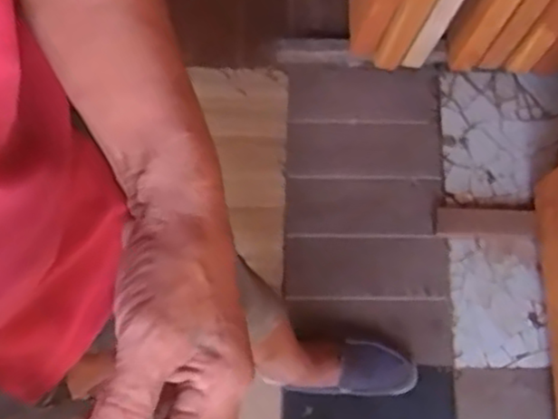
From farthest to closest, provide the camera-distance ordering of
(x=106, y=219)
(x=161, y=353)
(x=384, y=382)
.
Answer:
(x=384, y=382), (x=106, y=219), (x=161, y=353)

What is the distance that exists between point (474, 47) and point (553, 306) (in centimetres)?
50.1

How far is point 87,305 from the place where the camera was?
518 millimetres

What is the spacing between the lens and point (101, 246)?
0.519 meters

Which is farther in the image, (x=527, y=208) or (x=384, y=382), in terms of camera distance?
(x=527, y=208)

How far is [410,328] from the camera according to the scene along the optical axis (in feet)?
4.168

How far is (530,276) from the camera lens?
50.98 inches

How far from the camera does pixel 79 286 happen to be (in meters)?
0.508

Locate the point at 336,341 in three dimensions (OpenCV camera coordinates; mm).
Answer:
(103, 235, 1243)

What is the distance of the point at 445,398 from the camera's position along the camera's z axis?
1223mm

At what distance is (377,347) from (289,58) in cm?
63.7

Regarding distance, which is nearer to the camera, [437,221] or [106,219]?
[106,219]

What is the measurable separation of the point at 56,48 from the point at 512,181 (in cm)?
117.5

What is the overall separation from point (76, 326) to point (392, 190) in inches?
37.50

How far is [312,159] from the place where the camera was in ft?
4.670

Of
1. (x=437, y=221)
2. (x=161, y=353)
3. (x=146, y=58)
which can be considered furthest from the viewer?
(x=437, y=221)

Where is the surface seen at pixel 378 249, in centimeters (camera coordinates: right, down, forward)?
(19.1, 7.8, 134.3)

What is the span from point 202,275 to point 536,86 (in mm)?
1326

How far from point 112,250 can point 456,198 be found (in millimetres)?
974

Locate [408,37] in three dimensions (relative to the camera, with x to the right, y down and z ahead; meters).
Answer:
(0.247, -0.326, 1.327)

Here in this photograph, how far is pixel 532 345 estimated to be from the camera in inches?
49.60

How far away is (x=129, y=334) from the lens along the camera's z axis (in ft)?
0.982

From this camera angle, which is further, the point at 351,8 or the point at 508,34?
the point at 351,8
